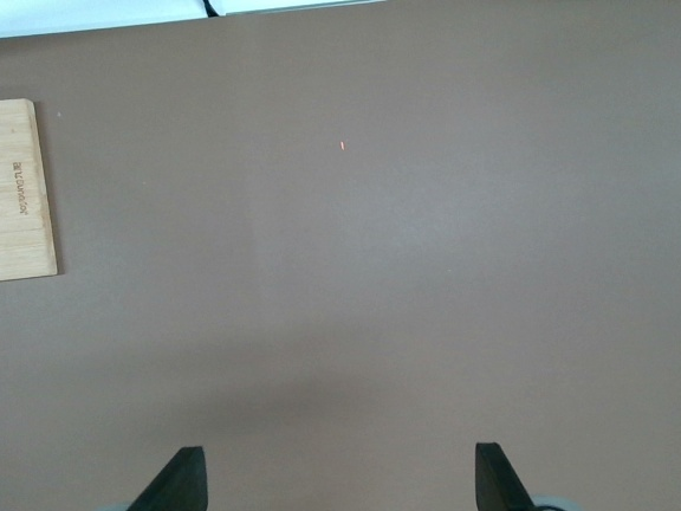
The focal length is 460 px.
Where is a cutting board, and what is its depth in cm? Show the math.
Pixel: (23, 253)
Opposite edges: (23, 99), (23, 277)
Apparent size = 277 - 99 = 178 px
True size ~ 24.2 cm
Depth = focal length * true size / apparent size = 460 * 24.2 / 178 = 62.5 cm
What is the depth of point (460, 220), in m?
0.648
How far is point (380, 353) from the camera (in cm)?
65.0
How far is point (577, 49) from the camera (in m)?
0.644
